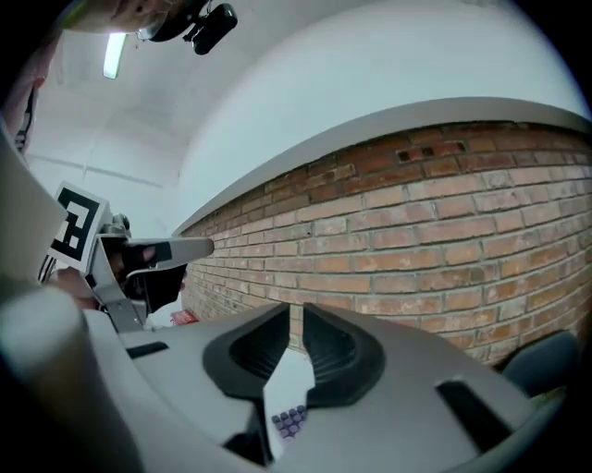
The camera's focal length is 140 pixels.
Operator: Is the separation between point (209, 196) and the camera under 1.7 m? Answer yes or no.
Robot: yes
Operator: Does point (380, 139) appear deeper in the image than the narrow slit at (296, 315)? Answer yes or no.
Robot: no
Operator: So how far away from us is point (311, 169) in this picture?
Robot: 492 mm
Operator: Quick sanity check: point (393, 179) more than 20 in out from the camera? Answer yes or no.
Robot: no
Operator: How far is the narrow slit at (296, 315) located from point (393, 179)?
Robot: 534 mm
